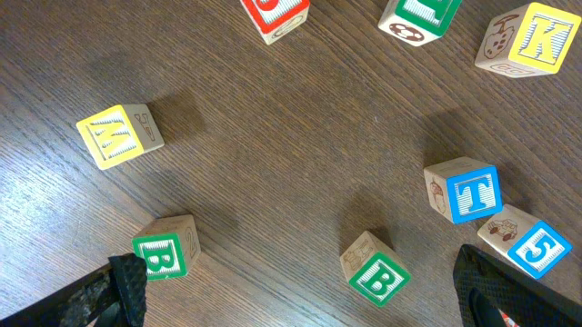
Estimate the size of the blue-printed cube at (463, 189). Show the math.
True size ≈ 4.2 cm
Edges: (456, 158), (470, 220)
Apparent size = √((470 - 456)² + (220 - 158)²) = 64 px
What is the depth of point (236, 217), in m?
0.211
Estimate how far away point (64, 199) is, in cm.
20.8
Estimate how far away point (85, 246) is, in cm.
21.5
